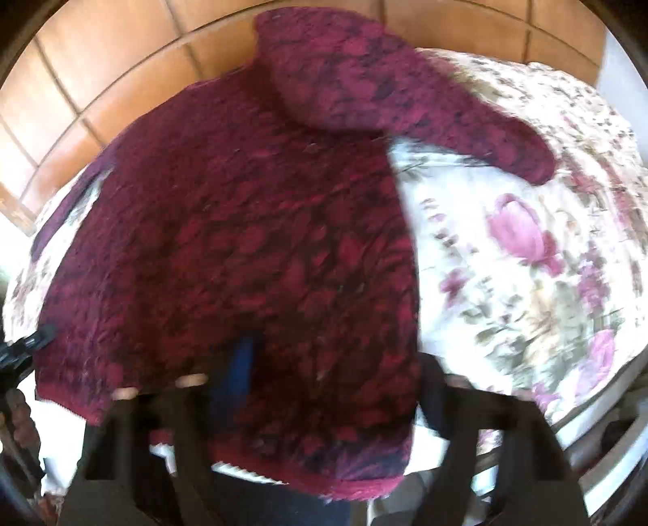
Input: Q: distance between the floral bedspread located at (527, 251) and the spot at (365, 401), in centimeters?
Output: 14.7
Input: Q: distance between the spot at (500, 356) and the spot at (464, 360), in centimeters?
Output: 2.5
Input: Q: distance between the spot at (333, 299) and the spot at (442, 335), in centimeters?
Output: 6.3
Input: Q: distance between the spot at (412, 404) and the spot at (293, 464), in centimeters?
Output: 5.8
